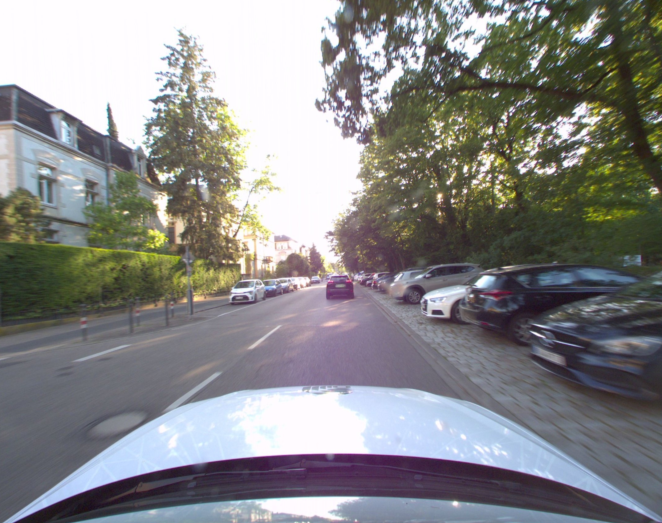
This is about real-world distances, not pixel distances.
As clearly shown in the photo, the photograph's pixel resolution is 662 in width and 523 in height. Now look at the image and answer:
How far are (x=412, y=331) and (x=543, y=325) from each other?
12.9 feet

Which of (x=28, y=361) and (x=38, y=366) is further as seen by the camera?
(x=28, y=361)

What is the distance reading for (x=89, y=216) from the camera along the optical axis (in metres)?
18.5

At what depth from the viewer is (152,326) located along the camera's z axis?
10750mm

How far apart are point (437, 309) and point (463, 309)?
5.00ft

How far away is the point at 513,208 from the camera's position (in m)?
18.3

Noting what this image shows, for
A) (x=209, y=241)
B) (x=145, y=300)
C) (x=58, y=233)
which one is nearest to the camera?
(x=145, y=300)

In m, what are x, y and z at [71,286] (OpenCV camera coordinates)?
(-10.98, 1.07, 12.28)

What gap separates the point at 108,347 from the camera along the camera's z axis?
7.36 m

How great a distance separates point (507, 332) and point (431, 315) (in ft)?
9.05

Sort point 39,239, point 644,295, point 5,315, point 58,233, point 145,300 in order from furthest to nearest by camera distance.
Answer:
1. point 58,233
2. point 145,300
3. point 39,239
4. point 5,315
5. point 644,295

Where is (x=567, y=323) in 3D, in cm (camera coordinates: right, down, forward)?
(284, 74, 366)

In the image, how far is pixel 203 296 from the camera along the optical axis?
23.9m

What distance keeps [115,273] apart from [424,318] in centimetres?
1509

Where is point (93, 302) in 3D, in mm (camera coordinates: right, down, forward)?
(-10979, 1878, 13370)

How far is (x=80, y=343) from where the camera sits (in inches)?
323

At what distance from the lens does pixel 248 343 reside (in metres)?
6.80

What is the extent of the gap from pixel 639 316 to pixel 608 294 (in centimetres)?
140

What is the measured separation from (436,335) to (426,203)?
48.2 feet

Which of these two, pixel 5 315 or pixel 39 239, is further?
pixel 39 239

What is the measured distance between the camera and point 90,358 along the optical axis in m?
6.14

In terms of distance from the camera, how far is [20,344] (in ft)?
28.5

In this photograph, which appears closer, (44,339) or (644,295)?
(644,295)
